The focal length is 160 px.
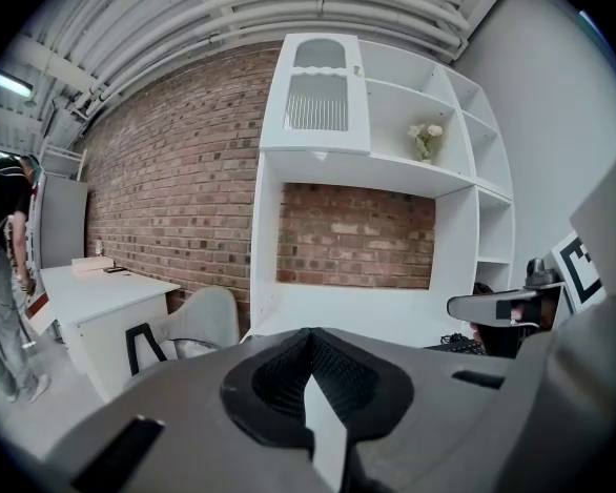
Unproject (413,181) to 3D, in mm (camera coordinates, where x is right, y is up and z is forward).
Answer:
(376, 235, 488)

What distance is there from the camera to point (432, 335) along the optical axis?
14.95 inches

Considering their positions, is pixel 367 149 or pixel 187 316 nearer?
pixel 367 149

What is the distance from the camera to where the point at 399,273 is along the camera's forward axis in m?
0.703

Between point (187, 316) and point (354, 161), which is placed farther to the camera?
point (187, 316)

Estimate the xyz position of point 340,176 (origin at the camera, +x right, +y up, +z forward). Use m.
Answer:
(0.116, 0.256, 0.545)

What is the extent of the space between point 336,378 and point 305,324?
433 mm

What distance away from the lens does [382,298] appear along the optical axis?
626mm

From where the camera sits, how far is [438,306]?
531mm

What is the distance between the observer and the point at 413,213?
691 mm

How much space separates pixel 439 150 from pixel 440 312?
26.94 inches

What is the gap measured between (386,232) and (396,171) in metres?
0.318

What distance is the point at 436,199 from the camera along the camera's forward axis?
598 millimetres

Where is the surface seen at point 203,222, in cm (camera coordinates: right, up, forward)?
(-54.3, 12.9, 73.9)

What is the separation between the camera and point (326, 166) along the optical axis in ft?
1.575

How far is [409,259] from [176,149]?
1.465 m

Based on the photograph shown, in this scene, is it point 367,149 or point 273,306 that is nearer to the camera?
point 367,149

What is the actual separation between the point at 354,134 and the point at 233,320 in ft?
2.547

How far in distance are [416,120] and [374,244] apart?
59.2 cm

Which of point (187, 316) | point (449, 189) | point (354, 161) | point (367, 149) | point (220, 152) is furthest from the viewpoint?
point (220, 152)

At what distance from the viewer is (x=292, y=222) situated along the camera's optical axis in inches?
28.12

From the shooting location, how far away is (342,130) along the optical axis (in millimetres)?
377

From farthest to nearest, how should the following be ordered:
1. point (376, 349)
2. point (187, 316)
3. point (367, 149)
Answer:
point (187, 316)
point (367, 149)
point (376, 349)
